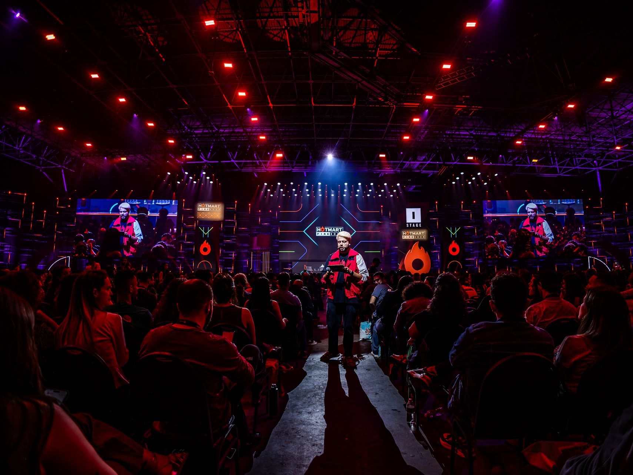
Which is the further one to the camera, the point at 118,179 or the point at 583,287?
the point at 118,179

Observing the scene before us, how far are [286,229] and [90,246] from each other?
953 centimetres

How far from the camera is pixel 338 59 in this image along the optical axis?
26.7ft

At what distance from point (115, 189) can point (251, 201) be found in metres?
7.28

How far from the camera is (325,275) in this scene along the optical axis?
21.3 feet

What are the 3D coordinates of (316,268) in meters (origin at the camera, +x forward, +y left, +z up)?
(17.52, -0.02, -1.56)

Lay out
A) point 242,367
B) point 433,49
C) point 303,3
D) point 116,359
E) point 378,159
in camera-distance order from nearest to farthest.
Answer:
point 242,367, point 116,359, point 303,3, point 433,49, point 378,159

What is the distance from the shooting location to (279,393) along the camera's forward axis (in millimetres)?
4218

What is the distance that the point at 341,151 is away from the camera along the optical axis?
1550 centimetres

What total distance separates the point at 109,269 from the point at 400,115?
10818mm

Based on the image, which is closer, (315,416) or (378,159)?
(315,416)

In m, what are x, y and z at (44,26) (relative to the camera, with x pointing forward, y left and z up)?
(8.15, 6.31, 4.89)

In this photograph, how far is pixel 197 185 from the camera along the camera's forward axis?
18.3m

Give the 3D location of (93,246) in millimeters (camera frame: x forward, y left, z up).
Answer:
(17133, 10920, -446)

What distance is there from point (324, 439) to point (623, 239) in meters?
19.5

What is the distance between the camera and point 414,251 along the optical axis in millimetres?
16898

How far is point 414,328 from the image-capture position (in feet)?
10.8

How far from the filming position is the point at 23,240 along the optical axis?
15.7m

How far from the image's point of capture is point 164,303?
345 centimetres

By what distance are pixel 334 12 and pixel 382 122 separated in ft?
21.4

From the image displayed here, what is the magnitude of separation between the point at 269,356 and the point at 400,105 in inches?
337

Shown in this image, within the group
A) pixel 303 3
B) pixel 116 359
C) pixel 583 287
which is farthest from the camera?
pixel 303 3

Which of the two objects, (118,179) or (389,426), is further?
(118,179)
